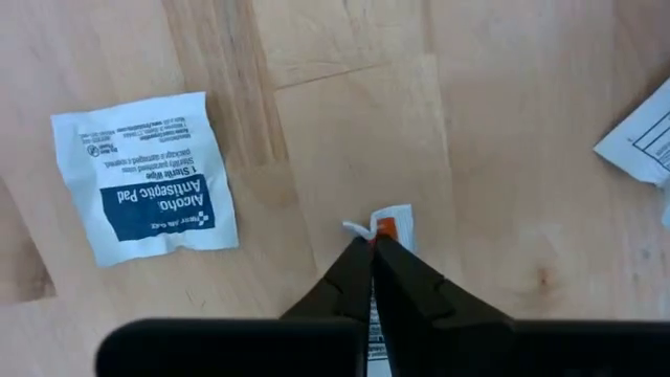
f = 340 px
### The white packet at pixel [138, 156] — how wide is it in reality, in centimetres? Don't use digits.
Five centimetres

